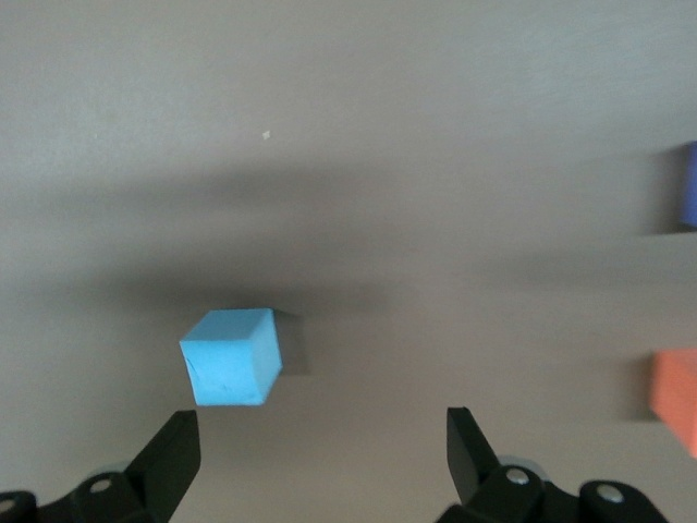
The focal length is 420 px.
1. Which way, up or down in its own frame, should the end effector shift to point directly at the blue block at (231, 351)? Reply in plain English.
In the gripper's frame, pointing straight at the blue block at (231, 351) requires the gripper to move down.
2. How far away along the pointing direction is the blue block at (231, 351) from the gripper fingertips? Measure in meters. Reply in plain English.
Measured along the approach axis, the fingertips are short of the blue block at (231, 351) by 0.161 m.
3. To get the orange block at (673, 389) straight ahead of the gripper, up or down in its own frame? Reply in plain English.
For pointing at the orange block at (673, 389), the required vertical shift in gripper coordinates is down.
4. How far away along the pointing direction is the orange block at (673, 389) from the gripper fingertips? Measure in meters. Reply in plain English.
Measured along the approach axis, the fingertips are short of the orange block at (673, 389) by 0.156 m.
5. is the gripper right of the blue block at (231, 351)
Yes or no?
yes
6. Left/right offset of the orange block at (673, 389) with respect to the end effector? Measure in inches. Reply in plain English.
Relative to the jaws, the side-to-side position of the orange block at (673, 389) is 10.4 in right.
